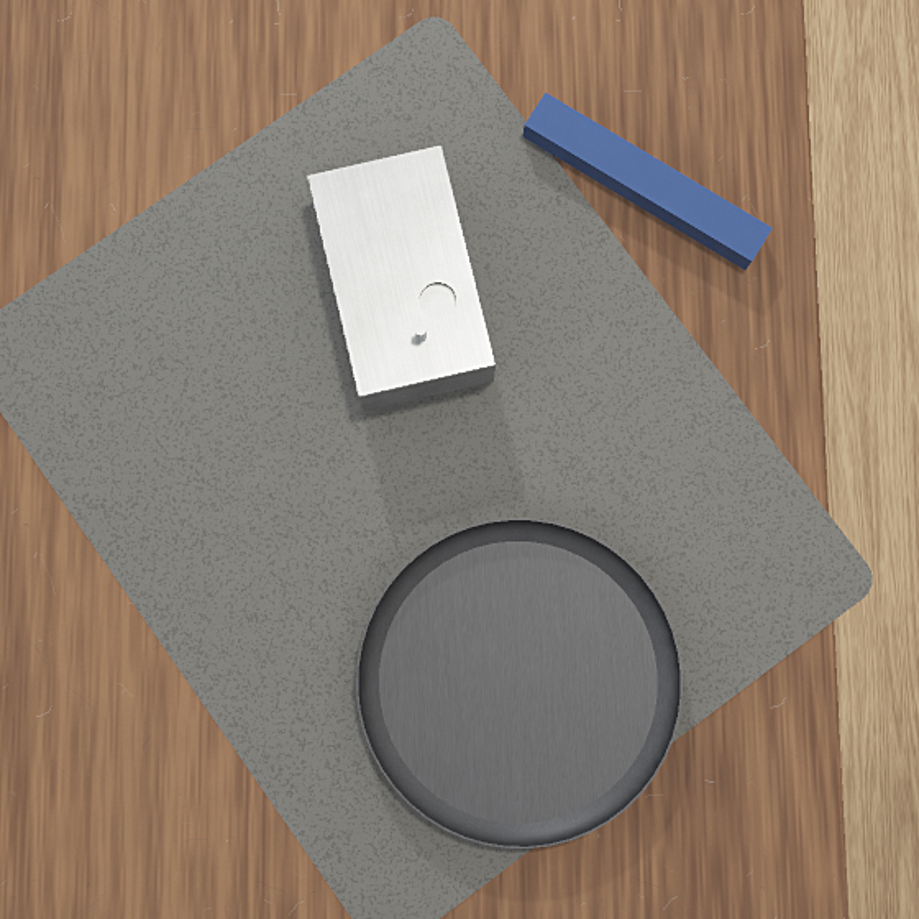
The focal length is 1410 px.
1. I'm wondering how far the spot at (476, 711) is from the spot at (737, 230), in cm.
29
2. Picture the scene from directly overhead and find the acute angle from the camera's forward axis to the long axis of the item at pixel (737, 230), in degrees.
59
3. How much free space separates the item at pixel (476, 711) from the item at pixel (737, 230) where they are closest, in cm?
17
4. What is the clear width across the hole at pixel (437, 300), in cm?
2
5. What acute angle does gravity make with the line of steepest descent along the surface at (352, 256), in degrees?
90
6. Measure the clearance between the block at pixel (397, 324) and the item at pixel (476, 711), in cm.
7
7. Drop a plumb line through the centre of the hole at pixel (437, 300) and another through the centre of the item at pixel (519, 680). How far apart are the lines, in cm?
20
